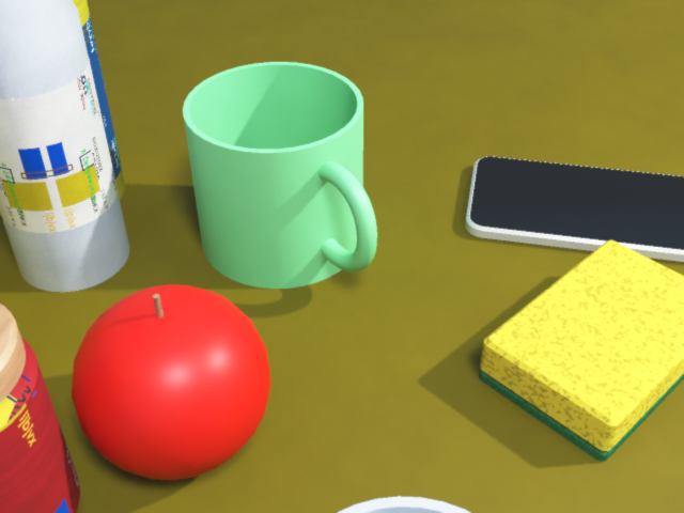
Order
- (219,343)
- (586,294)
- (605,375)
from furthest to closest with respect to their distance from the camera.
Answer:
(586,294)
(605,375)
(219,343)

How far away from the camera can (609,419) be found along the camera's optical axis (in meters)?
0.344

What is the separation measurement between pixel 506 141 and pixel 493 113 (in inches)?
1.42

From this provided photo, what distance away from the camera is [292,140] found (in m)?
0.490

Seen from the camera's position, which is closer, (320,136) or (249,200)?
(249,200)

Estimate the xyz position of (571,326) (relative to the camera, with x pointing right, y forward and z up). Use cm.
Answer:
(10.5, 38.5, -3.2)

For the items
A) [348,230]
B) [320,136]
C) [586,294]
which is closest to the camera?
[586,294]

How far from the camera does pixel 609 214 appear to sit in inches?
18.92

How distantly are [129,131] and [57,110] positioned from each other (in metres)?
0.187

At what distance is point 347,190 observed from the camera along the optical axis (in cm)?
39.2

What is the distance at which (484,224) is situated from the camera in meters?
0.474

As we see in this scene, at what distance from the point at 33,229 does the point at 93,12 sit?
36.2cm

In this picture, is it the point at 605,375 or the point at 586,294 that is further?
the point at 586,294

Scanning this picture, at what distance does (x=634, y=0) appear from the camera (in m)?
0.729

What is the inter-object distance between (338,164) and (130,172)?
178 millimetres

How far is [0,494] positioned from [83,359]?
57 mm

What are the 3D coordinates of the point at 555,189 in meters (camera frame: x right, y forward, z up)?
(0.127, 0.500, 0.040)

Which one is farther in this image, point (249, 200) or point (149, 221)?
point (149, 221)

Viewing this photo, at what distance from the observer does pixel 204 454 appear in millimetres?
322

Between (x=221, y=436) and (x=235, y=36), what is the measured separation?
437 millimetres

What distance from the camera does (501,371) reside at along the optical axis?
1.244ft

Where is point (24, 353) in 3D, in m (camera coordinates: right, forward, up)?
(-0.110, 0.291, -0.033)

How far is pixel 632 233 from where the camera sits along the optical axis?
46.7cm
